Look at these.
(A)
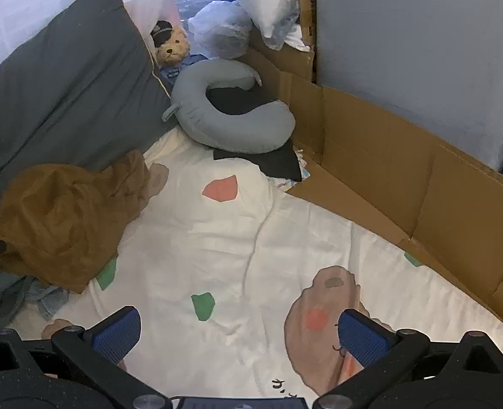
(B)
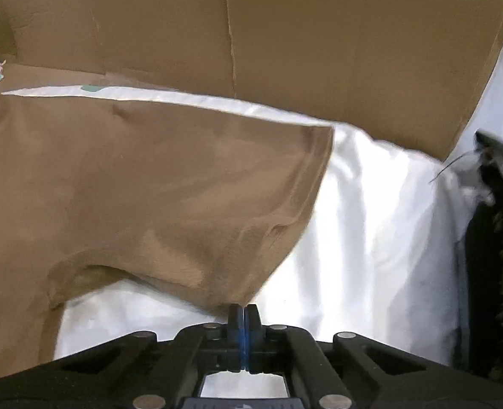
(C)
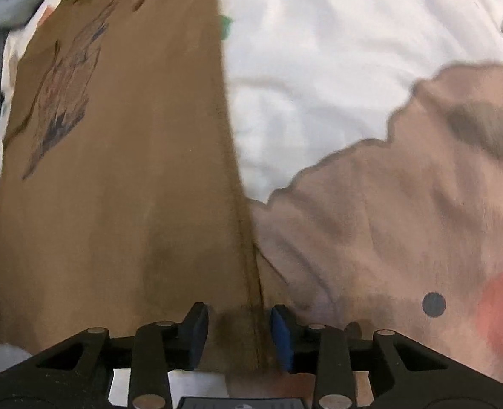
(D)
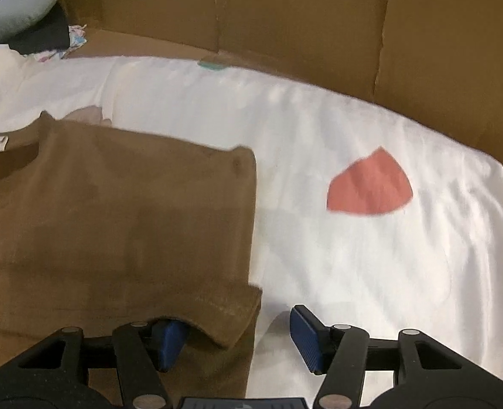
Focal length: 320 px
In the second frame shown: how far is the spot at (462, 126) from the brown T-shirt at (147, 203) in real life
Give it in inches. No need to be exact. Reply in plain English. Roughly 11 inches.
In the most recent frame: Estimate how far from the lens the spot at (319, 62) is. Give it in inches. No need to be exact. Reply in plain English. It's 12 inches away.
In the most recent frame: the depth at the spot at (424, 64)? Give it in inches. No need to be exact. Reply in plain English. Depth: 9 inches.
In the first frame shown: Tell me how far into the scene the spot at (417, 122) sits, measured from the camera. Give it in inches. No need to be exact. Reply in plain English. Estimated at 20 inches.
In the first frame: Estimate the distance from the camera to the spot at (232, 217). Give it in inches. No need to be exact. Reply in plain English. That's 25 inches.
